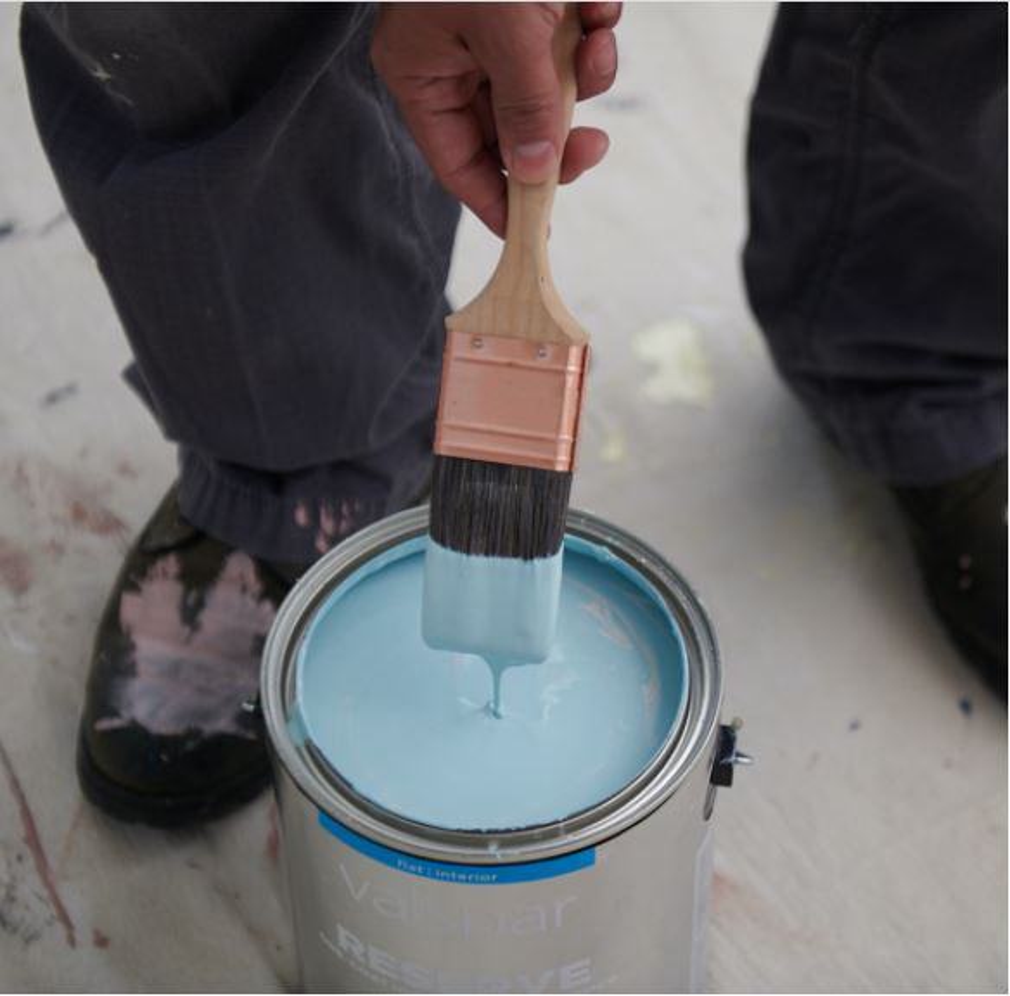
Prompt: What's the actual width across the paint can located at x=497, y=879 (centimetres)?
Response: 16.1

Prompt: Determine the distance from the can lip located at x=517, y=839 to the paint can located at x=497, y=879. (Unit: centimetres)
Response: 1.6

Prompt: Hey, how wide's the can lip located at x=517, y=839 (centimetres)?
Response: 16.8

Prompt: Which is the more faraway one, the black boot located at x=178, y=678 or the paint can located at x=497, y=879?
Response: black boot

